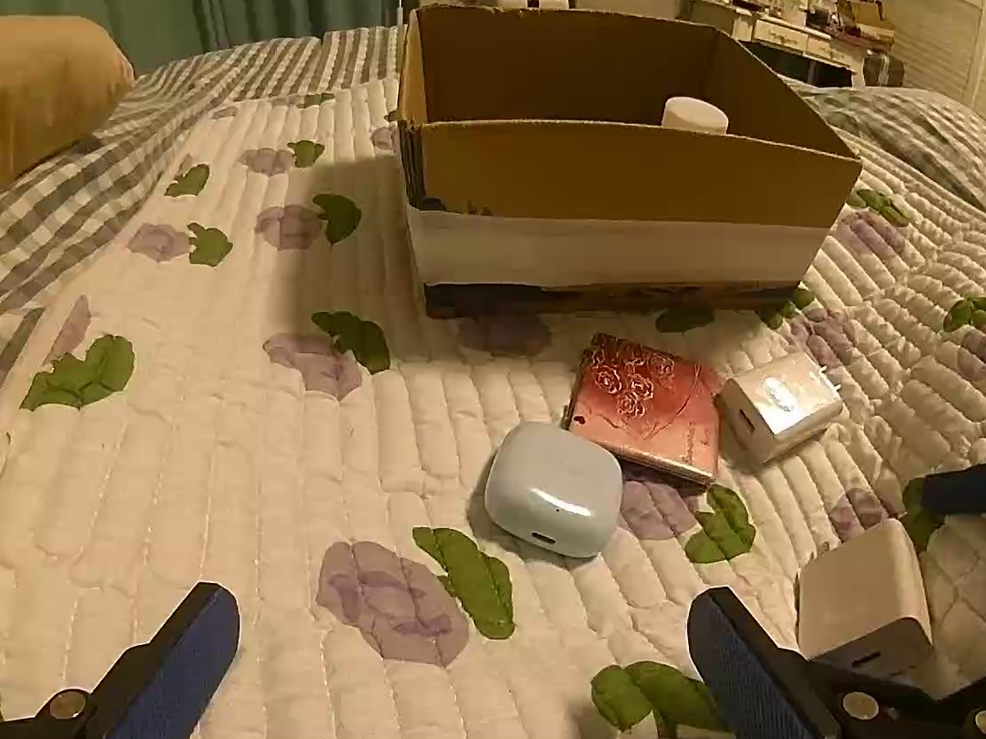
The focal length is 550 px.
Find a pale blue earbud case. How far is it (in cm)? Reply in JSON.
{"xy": [552, 489], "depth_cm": 18.6}
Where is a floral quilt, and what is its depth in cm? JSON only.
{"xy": [271, 538], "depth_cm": 14.3}
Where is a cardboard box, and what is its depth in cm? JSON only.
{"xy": [626, 175], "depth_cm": 19.9}
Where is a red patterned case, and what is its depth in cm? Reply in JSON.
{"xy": [648, 405], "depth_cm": 22.9}
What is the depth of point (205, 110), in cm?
38.5
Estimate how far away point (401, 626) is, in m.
0.14
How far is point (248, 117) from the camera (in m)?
0.39
